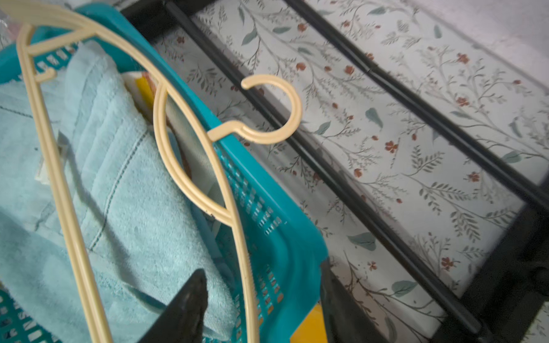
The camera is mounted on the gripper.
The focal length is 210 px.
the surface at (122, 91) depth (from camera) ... 0.16 metres.
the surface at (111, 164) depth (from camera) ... 0.15 metres.
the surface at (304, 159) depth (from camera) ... 0.25 metres.
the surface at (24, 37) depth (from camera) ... 0.17 metres.
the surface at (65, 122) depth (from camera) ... 0.15 metres.
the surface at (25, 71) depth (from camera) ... 0.16 metres.
